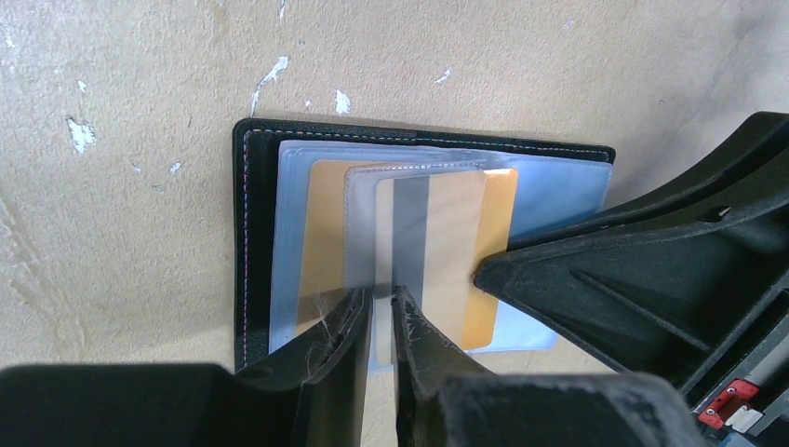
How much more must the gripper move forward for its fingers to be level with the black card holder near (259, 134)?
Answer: 0.7in
